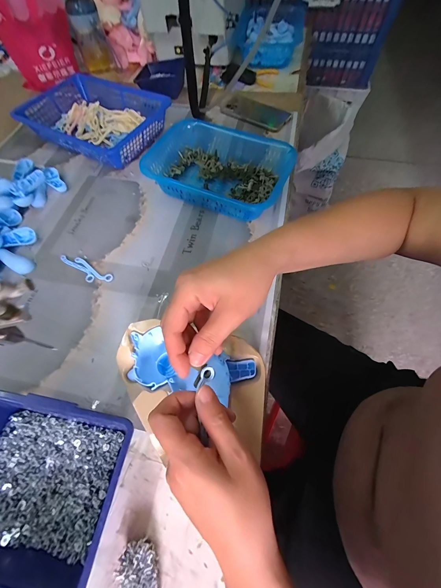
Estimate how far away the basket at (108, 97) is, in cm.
58.3
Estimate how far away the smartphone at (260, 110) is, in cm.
62.1
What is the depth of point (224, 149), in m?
0.459
